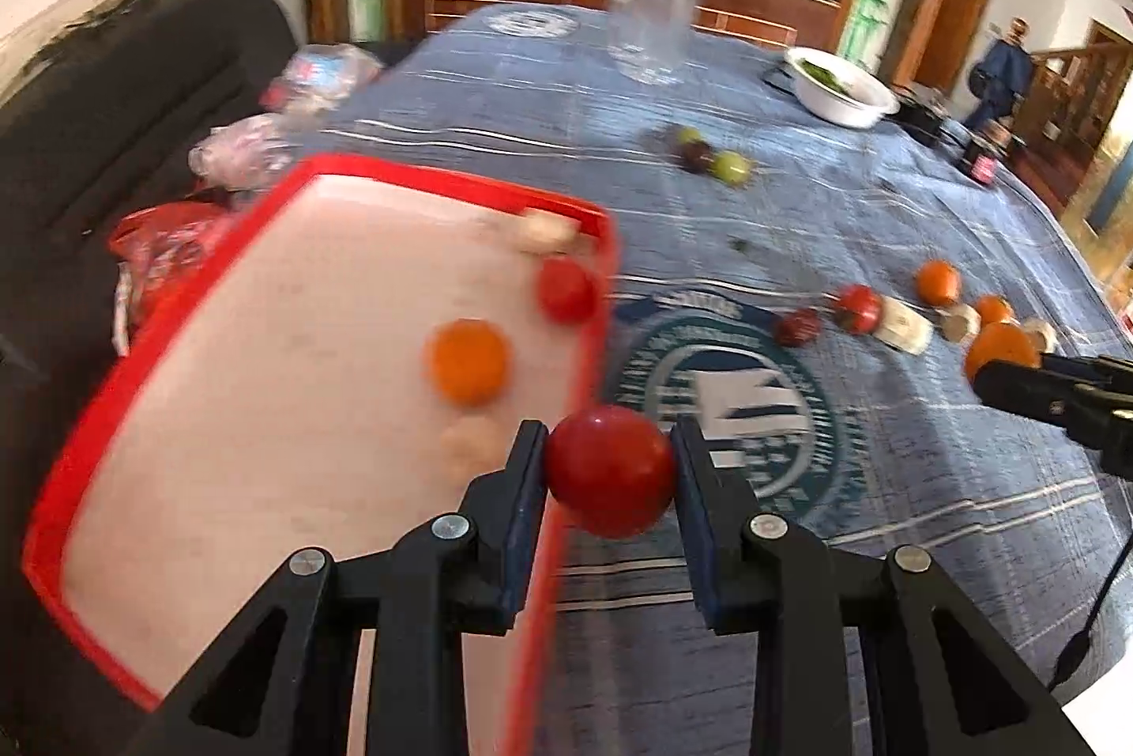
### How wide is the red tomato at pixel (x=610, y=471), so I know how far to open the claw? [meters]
Best guess: 0.03 meters.

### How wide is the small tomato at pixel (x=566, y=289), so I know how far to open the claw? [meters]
Best guess: 0.03 meters.

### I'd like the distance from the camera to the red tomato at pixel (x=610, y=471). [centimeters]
About 10 centimeters.

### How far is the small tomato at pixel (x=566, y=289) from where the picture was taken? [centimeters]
It's roughly 23 centimeters from the lens.

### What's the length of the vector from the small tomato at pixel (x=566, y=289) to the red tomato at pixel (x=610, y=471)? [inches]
It comes to 5 inches.

